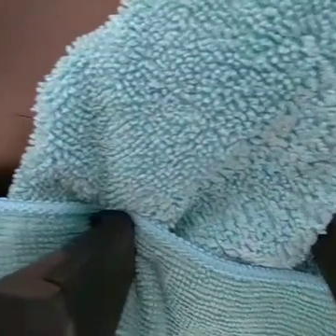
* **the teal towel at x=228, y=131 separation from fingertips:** 4.2 centimetres
